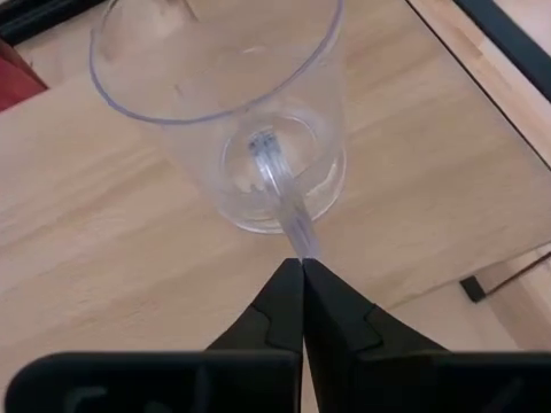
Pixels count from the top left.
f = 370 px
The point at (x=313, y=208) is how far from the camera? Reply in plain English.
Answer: I'd estimate 170 millimetres.
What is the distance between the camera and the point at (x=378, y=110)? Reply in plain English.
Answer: It's about 188 millimetres away.
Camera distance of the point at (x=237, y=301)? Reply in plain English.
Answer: The camera is 160 millimetres from the point at (x=237, y=301).
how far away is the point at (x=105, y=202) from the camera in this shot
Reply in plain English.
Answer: Estimated at 200 millimetres.
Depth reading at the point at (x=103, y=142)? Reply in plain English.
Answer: Estimated at 218 millimetres.
